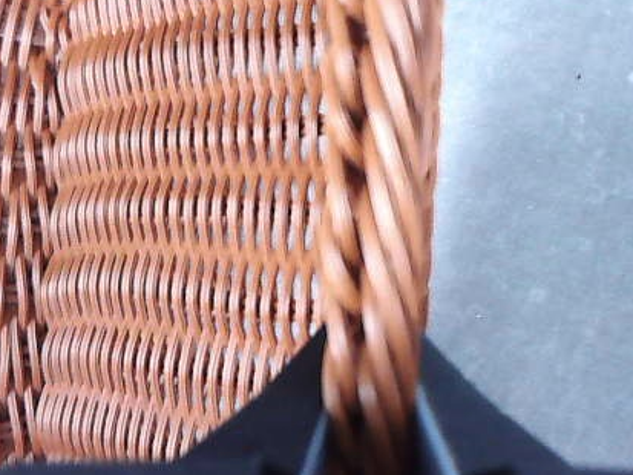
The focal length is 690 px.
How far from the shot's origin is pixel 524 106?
502 millimetres

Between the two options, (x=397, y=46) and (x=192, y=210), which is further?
(x=192, y=210)

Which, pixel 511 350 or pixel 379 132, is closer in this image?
pixel 379 132

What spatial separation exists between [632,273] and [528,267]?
0.213 ft

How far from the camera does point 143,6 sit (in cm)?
24.7

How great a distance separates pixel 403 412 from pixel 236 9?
0.548 feet

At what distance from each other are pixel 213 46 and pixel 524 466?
0.18 metres

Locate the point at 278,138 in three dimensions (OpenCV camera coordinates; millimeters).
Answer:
(-12, -30, 211)

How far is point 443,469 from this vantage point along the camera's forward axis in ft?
0.27

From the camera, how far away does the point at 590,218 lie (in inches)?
17.79

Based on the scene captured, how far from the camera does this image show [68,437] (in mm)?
250

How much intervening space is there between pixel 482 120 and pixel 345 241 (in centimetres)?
43.7

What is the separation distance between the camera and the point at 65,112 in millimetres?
266

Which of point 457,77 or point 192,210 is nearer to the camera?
point 192,210

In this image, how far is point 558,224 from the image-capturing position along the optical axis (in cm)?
45.8

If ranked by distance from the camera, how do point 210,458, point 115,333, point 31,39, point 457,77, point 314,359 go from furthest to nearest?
point 457,77
point 31,39
point 115,333
point 314,359
point 210,458

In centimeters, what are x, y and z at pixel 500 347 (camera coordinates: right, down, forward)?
(11.8, 7.0, 43.9)

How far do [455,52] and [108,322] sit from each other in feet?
1.28

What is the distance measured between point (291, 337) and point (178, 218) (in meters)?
0.06

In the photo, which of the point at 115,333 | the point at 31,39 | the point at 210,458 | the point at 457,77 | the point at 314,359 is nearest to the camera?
the point at 210,458

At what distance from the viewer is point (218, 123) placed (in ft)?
0.74

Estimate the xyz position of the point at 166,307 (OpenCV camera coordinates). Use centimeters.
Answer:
(-4.9, 2.3, 23.2)

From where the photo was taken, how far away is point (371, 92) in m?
0.10
